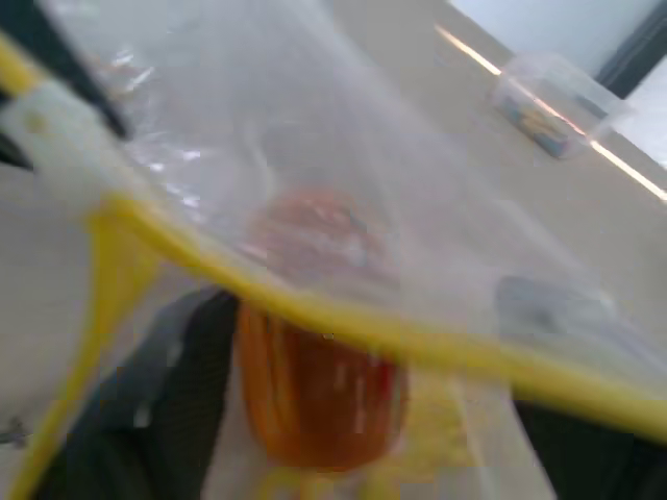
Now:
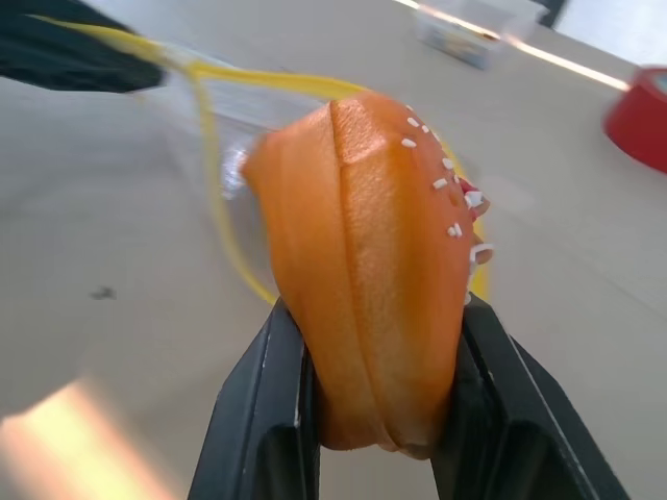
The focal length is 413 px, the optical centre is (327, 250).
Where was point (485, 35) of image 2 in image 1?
[569, 126]
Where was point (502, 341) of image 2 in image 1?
on the gripper
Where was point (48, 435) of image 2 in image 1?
out of view
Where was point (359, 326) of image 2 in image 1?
moved
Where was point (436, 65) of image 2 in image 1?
[509, 140]
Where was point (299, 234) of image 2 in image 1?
moved
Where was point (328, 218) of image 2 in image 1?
moved
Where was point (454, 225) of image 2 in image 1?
moved
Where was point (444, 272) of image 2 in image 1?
moved
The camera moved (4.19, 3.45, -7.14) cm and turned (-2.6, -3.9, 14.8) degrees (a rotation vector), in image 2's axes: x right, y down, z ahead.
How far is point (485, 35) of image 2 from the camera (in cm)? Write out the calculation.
Same point in image 1: (569, 126)
Lens distortion: small
Corrected for the turn = (569, 126) rotated by (2.6, 3.9, -14.8) degrees = (568, 34)
Shift in x = 568 - 485 = 83 px
Pixels from centre = 568 - 327 = 241 px
Depth = (focal length * move right - pixels from centre * move ahead) / shift = (413 * 4.19 - 241 * (-7.14)) / 83 = (1730.47 - (-1720.74)) / 83 = 3451.21 / 83 = 41.6 cm
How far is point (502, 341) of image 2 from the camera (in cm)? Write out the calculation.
Same point in image 1: it moves with the camera, so can't triangulate
Estimated depth ~ 6.6 cm
